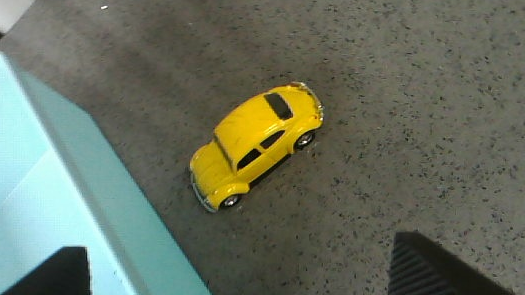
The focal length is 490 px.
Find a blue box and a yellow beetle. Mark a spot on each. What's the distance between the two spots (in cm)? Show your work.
Blue box: at (31, 182), depth ≈ 46.9 cm
Yellow beetle: at (276, 122), depth ≈ 32.3 cm
Offset in the image plane ≈ 23.2 cm
Depth offset = 46.9 − 32.3 = 14.6 cm
Total distance = √(offset in the image plane² + depth offset²) = √(23.2² + 14.6²) = 27.4 cm
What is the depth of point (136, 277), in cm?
25.7
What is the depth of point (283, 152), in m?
0.34
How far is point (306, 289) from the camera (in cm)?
31.7
